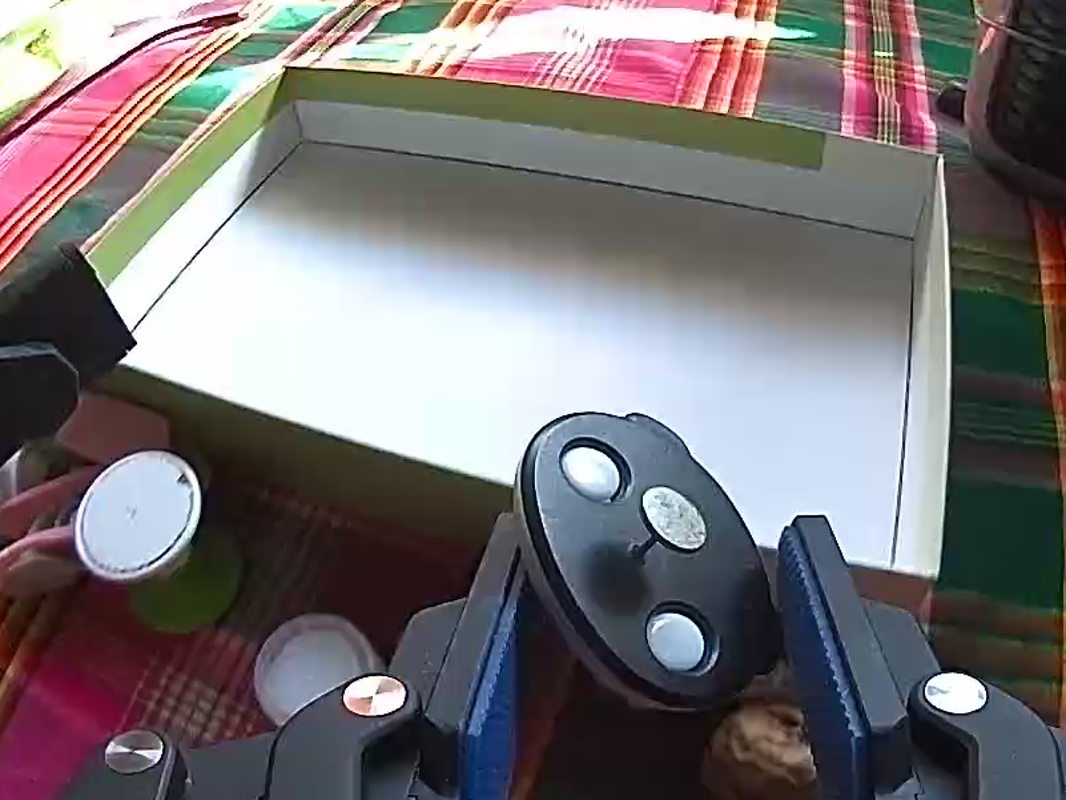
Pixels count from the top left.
- how wide the black oval remote is?
- 4.6 cm
- So how far away from us is the black oval remote in this picture?
- 11.0 cm
